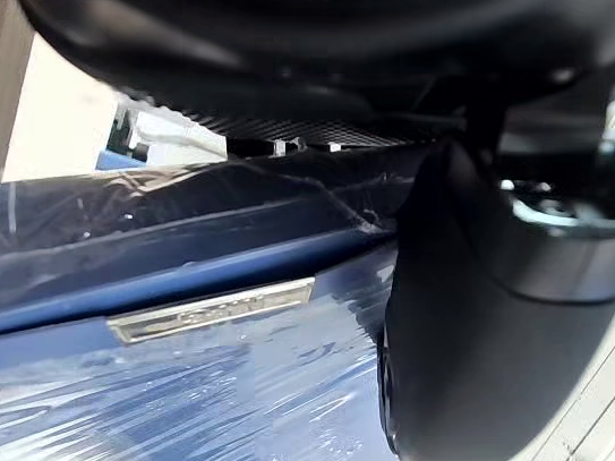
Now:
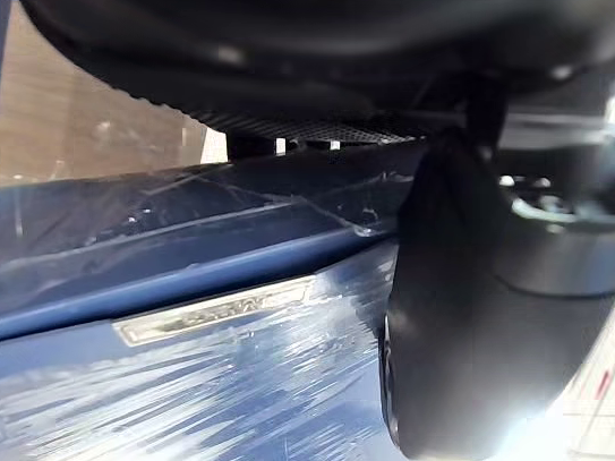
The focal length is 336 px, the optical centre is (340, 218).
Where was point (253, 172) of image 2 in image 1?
on the gripper
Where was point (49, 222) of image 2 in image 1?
moved
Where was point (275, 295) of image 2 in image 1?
moved
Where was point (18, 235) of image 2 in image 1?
moved
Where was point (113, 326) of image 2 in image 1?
moved
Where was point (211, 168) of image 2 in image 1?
on the gripper
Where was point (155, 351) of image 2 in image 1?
moved
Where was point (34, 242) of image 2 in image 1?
moved
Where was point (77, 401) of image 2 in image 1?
moved
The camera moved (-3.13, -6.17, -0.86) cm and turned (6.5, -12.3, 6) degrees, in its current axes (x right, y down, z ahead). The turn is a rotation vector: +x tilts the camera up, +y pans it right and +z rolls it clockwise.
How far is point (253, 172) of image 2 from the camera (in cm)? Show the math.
Same point in image 1: it moves with the camera, so can't triangulate
Estimated depth ≈ 6.7 cm
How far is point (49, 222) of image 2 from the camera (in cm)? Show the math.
Same point in image 1: it moved, so can't triangulate
Estimated depth ≈ 7.0 cm
